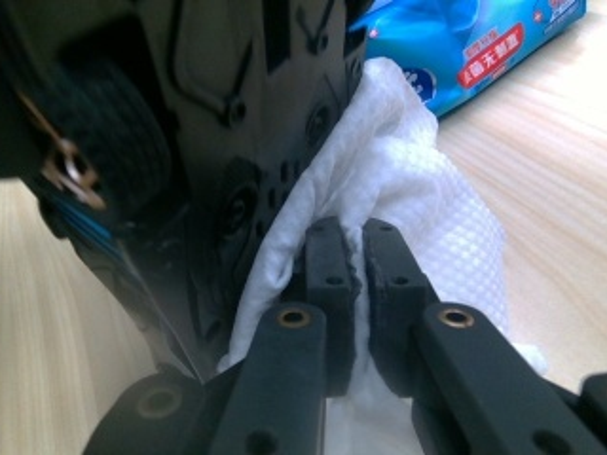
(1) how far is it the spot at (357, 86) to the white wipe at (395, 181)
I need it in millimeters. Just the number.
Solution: 30
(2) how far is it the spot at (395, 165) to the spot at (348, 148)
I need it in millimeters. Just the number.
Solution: 17
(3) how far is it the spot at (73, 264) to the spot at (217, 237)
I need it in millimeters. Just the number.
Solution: 222
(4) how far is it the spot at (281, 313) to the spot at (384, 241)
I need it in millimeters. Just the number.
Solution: 33
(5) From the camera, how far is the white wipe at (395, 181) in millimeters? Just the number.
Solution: 119
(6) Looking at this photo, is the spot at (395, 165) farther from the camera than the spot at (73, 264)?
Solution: No.
